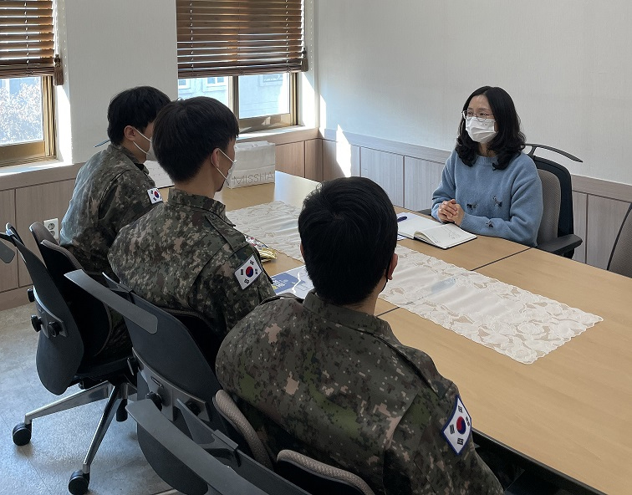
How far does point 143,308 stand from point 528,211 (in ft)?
6.04

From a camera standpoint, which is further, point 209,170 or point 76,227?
point 76,227

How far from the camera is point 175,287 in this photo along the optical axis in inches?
67.0

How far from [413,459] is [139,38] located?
3.60 metres

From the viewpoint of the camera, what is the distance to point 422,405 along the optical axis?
112 cm

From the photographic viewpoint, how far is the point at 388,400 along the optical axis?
1.12 m

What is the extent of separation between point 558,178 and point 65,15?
2.68 metres

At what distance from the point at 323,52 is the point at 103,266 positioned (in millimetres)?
3233

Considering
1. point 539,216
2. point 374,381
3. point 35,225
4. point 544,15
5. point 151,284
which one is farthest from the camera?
point 544,15

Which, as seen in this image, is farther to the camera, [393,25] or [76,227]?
[393,25]

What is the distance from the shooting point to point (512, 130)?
2967 mm

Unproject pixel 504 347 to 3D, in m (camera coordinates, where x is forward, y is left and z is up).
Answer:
(1.92, -0.51, -0.27)

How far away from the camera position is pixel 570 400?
5.44 ft

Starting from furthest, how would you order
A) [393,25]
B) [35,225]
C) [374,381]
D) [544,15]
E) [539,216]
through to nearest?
1. [393,25]
2. [544,15]
3. [539,216]
4. [35,225]
5. [374,381]

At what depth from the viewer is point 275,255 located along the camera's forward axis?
8.75 ft

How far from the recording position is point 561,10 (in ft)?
12.0

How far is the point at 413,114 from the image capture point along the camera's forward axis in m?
4.61

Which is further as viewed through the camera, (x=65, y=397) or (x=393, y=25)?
(x=393, y=25)

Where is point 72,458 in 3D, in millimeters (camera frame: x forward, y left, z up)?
(2600, 892, -773)

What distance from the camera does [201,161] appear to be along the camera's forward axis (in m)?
1.87

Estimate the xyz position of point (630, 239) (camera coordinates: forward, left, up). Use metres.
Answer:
(2.79, -1.24, 0.03)

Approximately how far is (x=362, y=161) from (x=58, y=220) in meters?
2.12

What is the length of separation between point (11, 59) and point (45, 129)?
439mm
